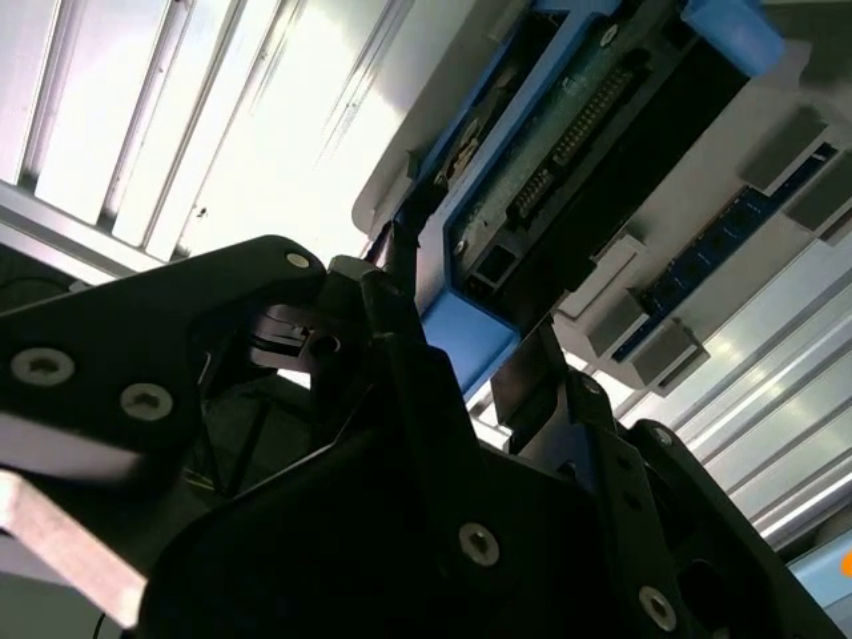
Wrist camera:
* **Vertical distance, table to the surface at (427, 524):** 22 cm
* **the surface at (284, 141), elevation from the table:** 0 cm
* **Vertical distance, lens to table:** 26 cm
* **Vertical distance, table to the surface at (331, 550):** 22 cm
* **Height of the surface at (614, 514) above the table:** 21 cm
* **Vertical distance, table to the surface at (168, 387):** 21 cm
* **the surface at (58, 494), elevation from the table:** 22 cm
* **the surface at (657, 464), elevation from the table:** 18 cm
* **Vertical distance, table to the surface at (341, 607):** 23 cm
